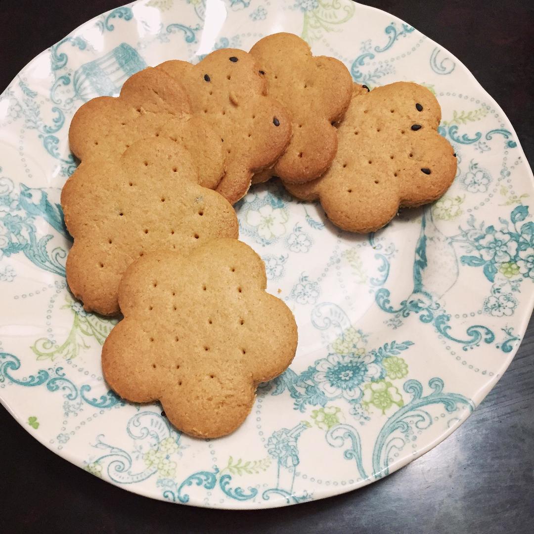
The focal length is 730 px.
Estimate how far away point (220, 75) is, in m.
0.280
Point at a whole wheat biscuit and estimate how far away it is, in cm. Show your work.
Position in the image: (198, 336)
Endpoints: (161, 404), (249, 246)
Size in pixels = sqrt((249 - 161)**2 + (404 - 246)**2) = 181 px
Actual size ~ 6.2 cm
Distance from the camera = focal length * actual size / size in pixels = 730 * 6.2 / 181 = 25.0 cm
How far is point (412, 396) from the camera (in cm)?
25.2
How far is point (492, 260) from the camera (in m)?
0.268
